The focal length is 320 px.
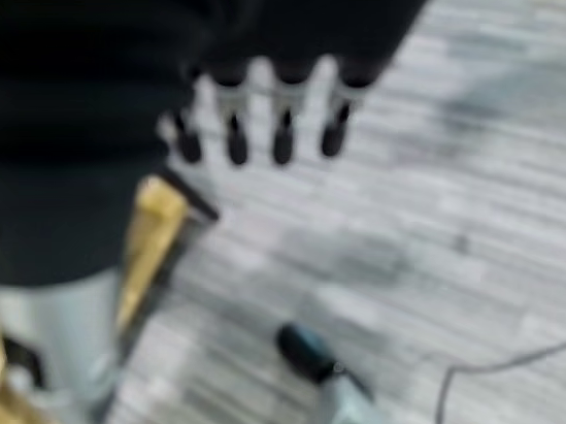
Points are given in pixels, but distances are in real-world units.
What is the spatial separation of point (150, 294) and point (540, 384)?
73.8cm

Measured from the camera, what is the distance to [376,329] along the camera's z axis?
61.1 centimetres

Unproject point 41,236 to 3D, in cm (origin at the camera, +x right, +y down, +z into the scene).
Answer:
(-5.8, 0.6, 7.6)

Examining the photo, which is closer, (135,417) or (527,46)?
(135,417)

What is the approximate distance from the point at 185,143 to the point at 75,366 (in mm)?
112

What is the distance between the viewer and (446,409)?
0.547 meters

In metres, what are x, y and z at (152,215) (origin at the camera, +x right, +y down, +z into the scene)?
(-0.262, 0.006, 0.639)

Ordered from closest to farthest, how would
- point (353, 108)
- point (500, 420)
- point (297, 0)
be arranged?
point (297, 0) < point (353, 108) < point (500, 420)

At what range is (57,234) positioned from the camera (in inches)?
3.03

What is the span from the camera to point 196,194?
0.623 m

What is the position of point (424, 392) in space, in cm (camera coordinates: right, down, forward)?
(24.0, 30.7, 56.0)

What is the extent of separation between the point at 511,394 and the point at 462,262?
22.4cm

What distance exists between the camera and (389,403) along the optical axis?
1.840 ft

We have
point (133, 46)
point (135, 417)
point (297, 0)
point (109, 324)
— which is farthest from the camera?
point (135, 417)

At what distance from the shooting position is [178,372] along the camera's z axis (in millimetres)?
636

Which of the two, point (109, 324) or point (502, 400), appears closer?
point (109, 324)

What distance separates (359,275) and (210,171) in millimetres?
426

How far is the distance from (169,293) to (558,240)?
76.4cm

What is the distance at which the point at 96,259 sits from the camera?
89mm

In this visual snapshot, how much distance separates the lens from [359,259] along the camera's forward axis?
664 millimetres

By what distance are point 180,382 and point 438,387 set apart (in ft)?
1.552

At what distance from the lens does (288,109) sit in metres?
0.156

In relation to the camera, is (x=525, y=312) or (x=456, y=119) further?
(x=456, y=119)
